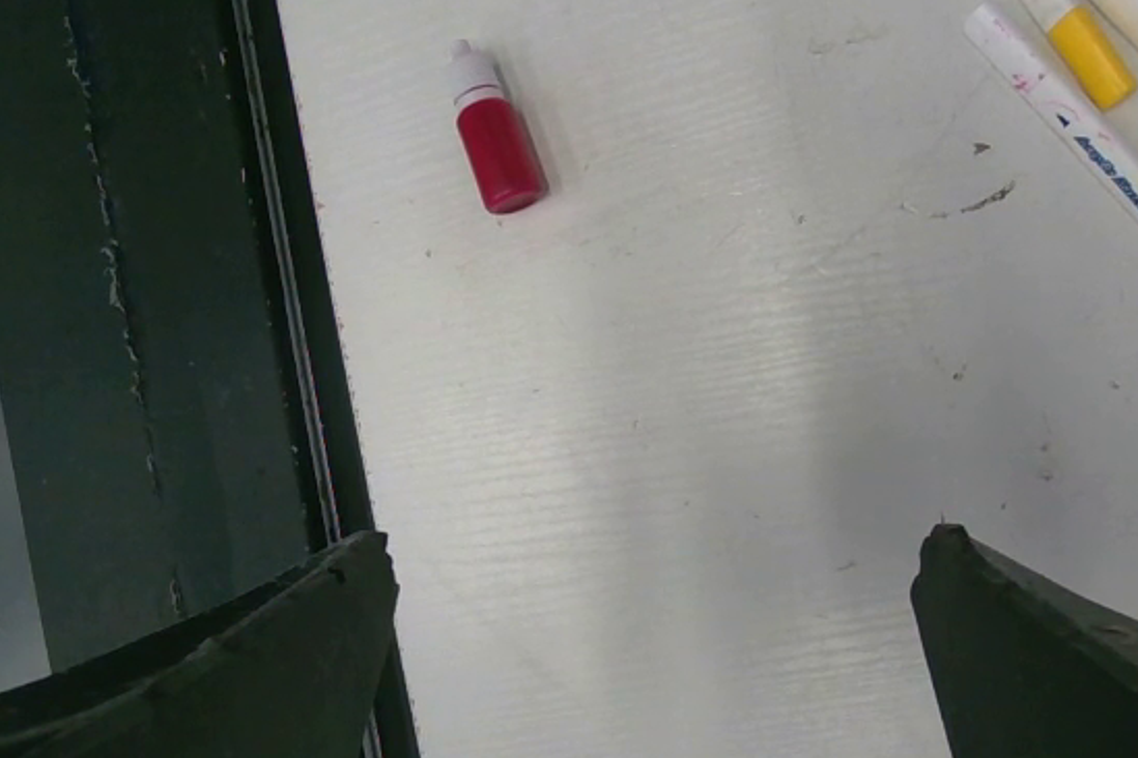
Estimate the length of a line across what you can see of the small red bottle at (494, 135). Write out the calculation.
Real span: about 6.1 cm
Endpoints: (462, 42), (520, 209)
Span in pixels = sqrt((520 - 462)^2 + (209 - 42)^2) = 177 px
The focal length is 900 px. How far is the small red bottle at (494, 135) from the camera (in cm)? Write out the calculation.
Distance = focal length * real span / span in pixels = 900 * 6.1 / 177 = 31.0 cm
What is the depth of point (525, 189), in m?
0.30
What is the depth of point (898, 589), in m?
0.30
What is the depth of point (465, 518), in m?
0.33
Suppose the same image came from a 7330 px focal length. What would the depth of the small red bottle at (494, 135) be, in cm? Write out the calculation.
Distance = focal length * real span / span in pixels = 7330 * 6.1 / 177 = 252.6 cm
